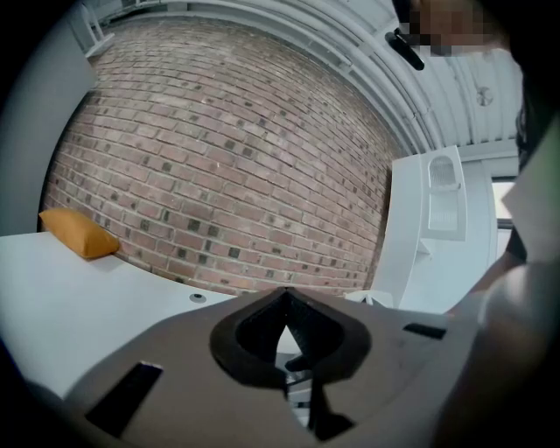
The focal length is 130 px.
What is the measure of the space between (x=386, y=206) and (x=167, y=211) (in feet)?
4.627

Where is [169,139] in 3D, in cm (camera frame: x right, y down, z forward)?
(-44.4, -33.2, 37.6)

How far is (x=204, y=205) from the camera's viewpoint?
1.482 feet

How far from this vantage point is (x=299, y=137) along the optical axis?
0.593 metres

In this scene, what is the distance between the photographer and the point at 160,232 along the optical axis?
38.9cm

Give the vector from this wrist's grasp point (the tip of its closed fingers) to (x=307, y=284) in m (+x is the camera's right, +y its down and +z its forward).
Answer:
(0.130, 0.272, 0.537)

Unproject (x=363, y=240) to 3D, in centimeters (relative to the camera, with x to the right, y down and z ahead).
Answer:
(56.2, 11.9, 81.2)

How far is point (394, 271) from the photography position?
2.224 feet

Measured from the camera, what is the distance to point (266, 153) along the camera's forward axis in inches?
21.01

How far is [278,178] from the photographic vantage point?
56.1cm

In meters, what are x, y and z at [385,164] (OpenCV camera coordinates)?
(0.919, -0.513, 0.930)

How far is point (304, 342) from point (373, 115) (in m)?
1.615

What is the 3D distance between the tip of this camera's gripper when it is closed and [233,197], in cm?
45.6

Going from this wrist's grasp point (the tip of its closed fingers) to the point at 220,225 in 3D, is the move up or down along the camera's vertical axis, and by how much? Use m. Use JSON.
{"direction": "up", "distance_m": 0.044}

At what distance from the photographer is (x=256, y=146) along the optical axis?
1.694ft

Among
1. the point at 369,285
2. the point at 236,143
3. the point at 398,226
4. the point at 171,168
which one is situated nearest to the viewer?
the point at 171,168

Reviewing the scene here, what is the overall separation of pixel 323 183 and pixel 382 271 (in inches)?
29.05

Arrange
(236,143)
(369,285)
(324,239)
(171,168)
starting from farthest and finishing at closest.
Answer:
(369,285)
(324,239)
(236,143)
(171,168)

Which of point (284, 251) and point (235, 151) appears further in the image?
point (284, 251)

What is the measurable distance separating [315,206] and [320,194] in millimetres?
69

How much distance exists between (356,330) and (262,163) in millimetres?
584

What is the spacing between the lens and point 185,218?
427mm

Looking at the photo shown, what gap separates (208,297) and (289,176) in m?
0.593

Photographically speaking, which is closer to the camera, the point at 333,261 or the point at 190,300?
the point at 190,300

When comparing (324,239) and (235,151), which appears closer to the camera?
(235,151)

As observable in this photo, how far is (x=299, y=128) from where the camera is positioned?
591 mm

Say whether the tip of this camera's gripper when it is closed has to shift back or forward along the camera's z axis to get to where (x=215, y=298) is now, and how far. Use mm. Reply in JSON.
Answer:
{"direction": "forward", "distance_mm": 301}
